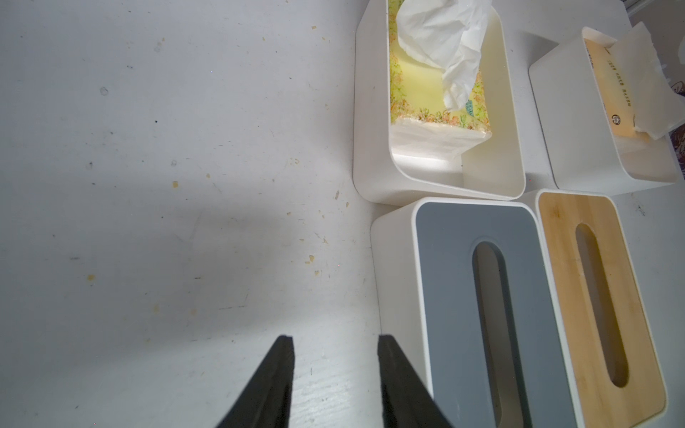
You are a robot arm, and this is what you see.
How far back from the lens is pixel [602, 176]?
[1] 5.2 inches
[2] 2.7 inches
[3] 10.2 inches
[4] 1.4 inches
3
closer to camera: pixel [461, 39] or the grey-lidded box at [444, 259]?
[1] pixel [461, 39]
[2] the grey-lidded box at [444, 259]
2
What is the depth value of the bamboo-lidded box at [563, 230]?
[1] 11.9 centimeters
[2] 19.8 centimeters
2
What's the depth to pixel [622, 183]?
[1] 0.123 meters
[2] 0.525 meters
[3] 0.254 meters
3
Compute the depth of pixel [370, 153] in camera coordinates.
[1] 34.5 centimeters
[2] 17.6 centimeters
2
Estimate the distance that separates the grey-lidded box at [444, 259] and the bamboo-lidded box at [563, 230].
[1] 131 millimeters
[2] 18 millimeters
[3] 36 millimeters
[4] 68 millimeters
1
